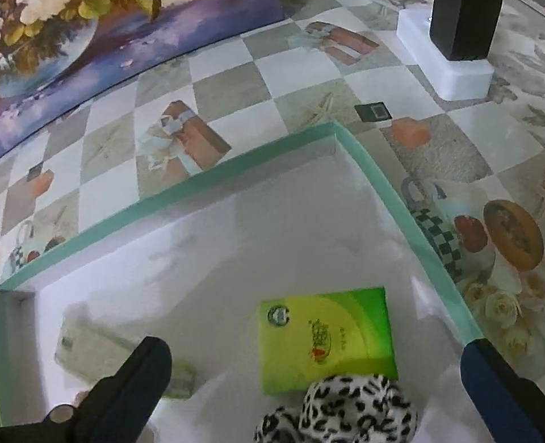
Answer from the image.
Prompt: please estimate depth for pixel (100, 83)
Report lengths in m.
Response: In camera coordinates, pixel (100, 83) has a depth of 0.353 meters.

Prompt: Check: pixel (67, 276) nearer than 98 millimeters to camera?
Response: No

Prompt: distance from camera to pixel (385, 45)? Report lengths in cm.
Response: Measured from the camera, pixel (385, 45) is 29.6 centimeters away.

